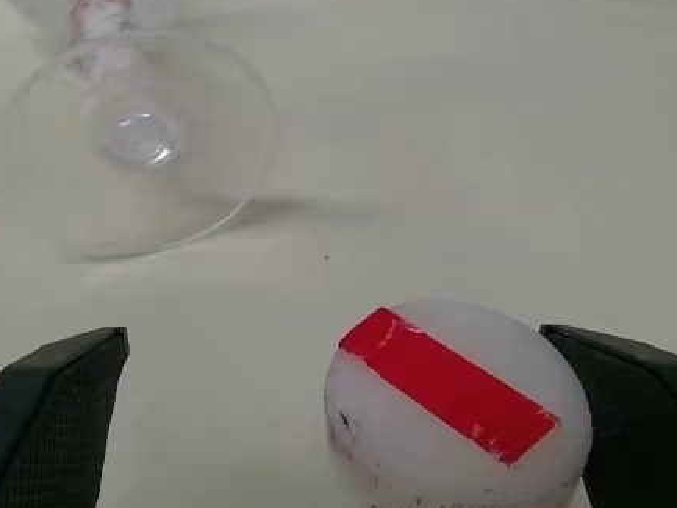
<question>How much distance separates the camera from point 108,332? (Unit: centimeters)</question>
<answer>9.1</answer>
<question>How far from the camera would you say the red strip at 460,407 is? (Unit: centimeters)</question>
<answer>7.8</answer>
<question>Estimate how far point 444,372 lies from the red strip at 460,407 in the physical scene. (Unit: centimeters)</question>
<answer>0.5</answer>
<question>Is it the case that point 108,275 lies farther from the camera than point 5,411?</question>
<answer>yes</answer>
<question>Report the depth value at point 347,0. (Unit: centimeters)</question>
<answer>26.5</answer>
<question>What distance is point 601,471 from the camera at? (Unit: centimeters)</question>
<answer>8.9</answer>
<question>From this vantage point, how far off is point 444,372? (Unit: centimeters)</question>
<answer>8.1</answer>
